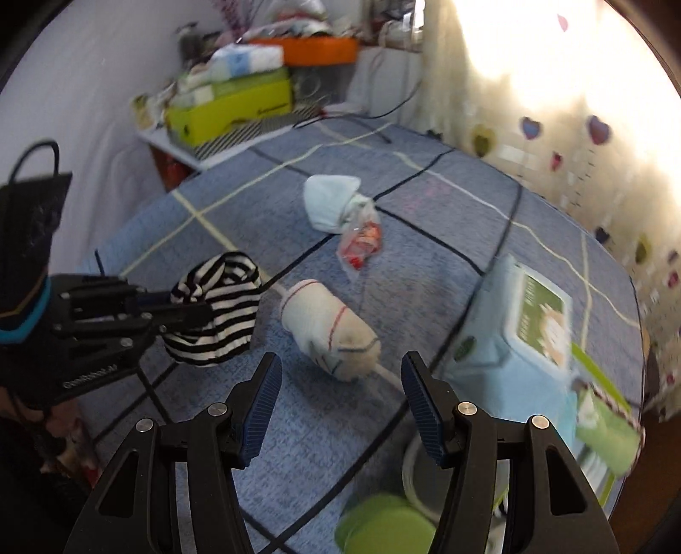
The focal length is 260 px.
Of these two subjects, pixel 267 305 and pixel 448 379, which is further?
pixel 267 305

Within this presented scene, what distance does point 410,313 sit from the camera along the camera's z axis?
0.231 m

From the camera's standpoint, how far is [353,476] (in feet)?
0.503

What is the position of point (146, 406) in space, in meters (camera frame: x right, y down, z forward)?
(-0.169, 0.102, 0.166)

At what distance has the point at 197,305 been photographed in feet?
0.506

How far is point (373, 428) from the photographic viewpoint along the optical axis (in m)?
0.175

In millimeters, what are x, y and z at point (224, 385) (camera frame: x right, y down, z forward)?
(-93, 77, 187)

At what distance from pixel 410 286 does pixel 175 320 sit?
0.205 m

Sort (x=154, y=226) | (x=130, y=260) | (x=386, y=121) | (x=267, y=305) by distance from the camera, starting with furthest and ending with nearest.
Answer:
(x=386, y=121)
(x=154, y=226)
(x=130, y=260)
(x=267, y=305)

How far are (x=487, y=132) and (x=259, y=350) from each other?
0.559 meters

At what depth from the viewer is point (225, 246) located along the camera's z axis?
271mm

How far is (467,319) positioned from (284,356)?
16.2 centimetres

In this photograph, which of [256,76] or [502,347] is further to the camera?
[256,76]

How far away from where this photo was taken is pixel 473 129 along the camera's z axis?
424 millimetres

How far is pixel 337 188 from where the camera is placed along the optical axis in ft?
0.849

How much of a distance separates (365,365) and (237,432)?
0.389ft

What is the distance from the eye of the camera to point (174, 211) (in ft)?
1.013

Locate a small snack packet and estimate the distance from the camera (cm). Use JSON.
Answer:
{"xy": [362, 241], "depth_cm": 23.8}

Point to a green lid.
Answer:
(383, 529)
